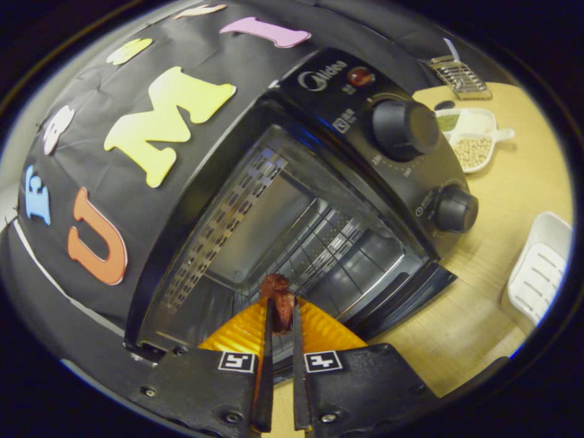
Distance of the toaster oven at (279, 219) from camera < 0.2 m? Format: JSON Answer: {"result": false}
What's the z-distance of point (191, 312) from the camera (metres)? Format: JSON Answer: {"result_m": 0.214}
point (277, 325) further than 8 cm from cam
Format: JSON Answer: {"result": true}
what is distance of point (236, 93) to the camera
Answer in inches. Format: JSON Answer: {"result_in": 14.8}
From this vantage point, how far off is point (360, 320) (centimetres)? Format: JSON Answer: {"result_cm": 13.1}
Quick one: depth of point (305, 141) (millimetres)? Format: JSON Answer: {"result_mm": 81}
